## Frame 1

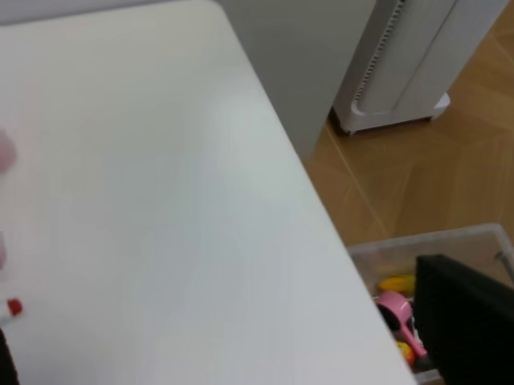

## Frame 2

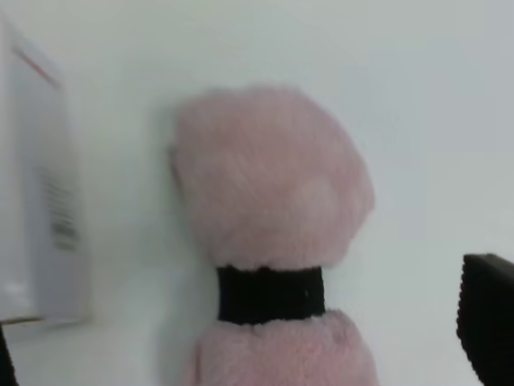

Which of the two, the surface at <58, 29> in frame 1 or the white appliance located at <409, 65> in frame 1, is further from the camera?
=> The white appliance located at <409, 65> in frame 1 is the farther one.
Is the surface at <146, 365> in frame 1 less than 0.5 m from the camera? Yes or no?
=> yes
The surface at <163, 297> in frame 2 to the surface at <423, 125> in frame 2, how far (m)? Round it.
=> Around 0.2 m, point to point.
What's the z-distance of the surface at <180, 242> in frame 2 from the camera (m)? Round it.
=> About 0.3 m from the camera.
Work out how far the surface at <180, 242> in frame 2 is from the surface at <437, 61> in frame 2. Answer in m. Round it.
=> About 0.2 m.
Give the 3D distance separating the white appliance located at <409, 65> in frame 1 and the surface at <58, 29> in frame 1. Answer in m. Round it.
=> It's about 0.9 m.
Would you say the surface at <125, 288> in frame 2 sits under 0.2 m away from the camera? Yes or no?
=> no
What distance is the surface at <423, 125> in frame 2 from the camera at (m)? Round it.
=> I'd estimate 0.3 m.
